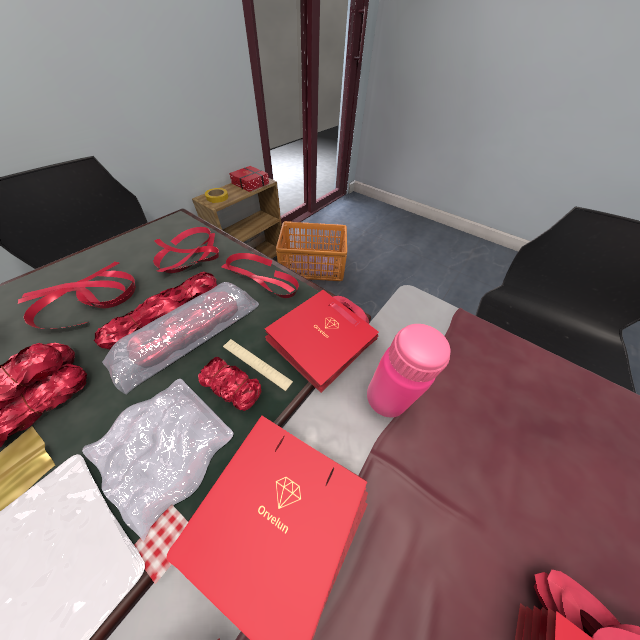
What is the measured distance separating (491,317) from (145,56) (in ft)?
5.261

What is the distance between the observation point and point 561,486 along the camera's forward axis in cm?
32.9

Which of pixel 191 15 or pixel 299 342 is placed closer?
pixel 299 342

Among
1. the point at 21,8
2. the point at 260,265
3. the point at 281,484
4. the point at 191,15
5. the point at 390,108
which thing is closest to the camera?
the point at 281,484

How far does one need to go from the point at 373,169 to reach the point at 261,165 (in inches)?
49.05

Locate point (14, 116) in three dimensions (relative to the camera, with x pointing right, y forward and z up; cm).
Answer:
(-93.8, 73.0, 62.5)

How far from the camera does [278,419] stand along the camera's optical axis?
0.372 metres

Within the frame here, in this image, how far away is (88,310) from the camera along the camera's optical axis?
0.489m

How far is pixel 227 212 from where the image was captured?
4.837ft

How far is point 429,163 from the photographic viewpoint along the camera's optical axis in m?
1.952

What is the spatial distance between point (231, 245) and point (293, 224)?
111.7 cm

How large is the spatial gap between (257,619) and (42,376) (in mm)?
436

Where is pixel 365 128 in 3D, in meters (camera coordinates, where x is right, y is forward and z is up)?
(0.399, 2.086, 1.679)

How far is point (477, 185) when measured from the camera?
1.846 m

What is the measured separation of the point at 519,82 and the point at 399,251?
114.1cm

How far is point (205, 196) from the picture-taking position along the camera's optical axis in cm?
126.3

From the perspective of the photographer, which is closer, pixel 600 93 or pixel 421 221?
pixel 600 93

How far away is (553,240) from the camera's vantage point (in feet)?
2.562

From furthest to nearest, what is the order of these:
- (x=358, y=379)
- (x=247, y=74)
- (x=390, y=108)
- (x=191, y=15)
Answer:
(x=390, y=108) > (x=247, y=74) > (x=191, y=15) > (x=358, y=379)

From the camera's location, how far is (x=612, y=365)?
2.518 ft

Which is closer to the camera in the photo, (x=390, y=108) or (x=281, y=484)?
(x=281, y=484)

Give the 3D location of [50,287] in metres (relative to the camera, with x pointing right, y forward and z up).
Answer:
(-0.589, 0.520, 0.071)

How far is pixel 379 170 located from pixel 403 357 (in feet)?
8.149
